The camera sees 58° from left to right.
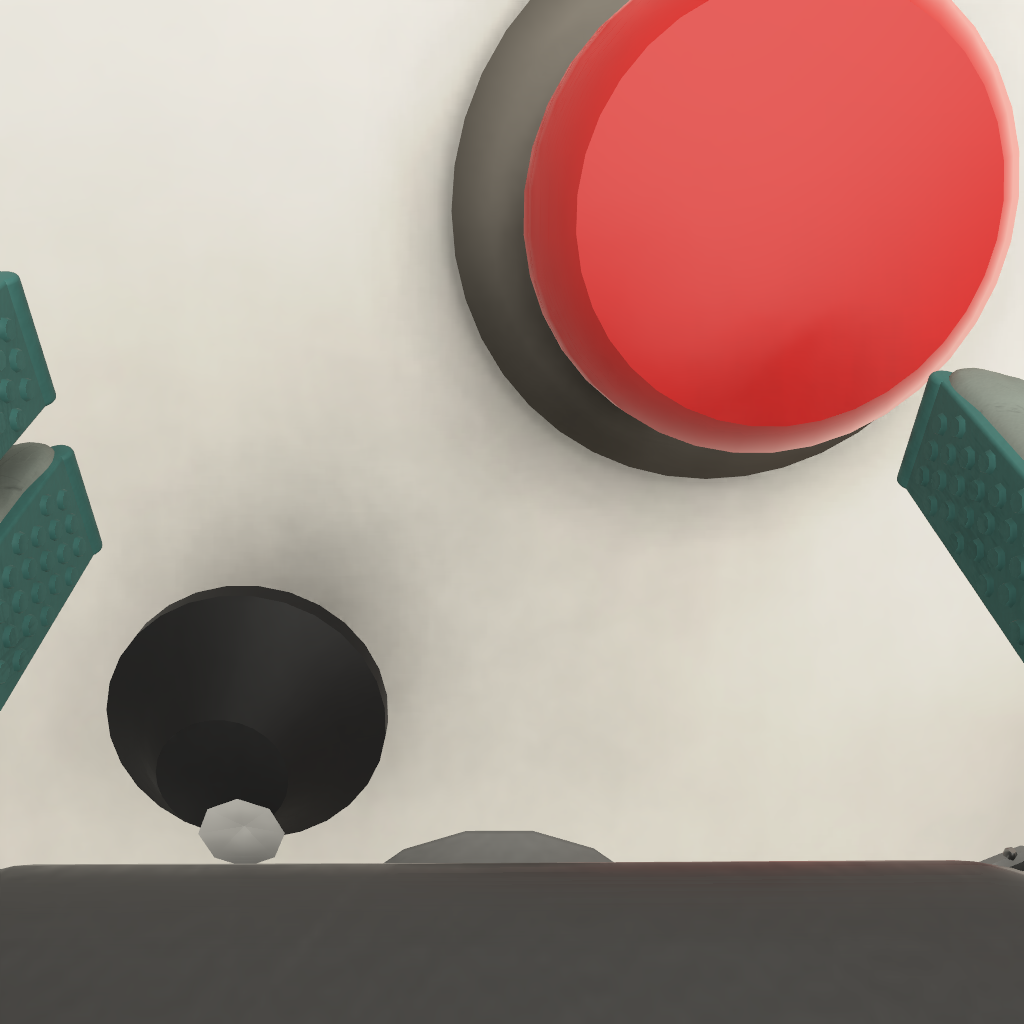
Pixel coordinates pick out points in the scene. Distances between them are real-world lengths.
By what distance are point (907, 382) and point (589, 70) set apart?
0.078 metres

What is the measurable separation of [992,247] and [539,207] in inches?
3.05

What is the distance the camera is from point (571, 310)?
0.162m

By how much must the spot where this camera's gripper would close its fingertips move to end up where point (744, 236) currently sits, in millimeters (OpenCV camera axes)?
(41, -33, 21)

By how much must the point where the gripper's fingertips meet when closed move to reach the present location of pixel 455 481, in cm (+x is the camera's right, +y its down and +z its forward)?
(-1.1, 0.6, 8.7)

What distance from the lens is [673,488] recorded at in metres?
0.222

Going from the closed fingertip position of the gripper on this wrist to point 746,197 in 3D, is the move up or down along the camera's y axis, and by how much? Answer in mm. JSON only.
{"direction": "up", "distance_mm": 39}

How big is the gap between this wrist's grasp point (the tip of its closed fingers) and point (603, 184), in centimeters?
4.9

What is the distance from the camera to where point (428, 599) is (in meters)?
0.229

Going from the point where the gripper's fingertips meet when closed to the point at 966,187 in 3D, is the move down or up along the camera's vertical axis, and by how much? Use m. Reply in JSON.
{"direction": "up", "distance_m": 0.041}

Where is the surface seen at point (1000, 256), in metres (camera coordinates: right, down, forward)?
(0.086, -0.045, 0.163)

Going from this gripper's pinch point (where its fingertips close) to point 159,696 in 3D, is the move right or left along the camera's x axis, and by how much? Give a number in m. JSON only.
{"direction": "left", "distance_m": 0.063}

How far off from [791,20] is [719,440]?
0.228ft

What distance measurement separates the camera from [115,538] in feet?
0.726

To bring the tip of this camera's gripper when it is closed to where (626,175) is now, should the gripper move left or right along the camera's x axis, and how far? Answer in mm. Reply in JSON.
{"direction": "right", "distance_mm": 21}

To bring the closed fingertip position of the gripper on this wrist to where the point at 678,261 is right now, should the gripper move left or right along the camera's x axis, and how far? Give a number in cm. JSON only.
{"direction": "right", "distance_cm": 3.1}

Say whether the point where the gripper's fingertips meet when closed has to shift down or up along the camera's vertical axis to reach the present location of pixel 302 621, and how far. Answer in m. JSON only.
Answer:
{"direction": "down", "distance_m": 0.034}

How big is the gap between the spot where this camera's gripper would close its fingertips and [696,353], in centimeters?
4.7

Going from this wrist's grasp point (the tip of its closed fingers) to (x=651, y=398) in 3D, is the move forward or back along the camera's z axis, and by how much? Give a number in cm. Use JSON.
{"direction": "forward", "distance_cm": 3.4}

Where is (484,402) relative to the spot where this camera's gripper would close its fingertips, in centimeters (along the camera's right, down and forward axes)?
(-0.4, -1.2, 8.2)
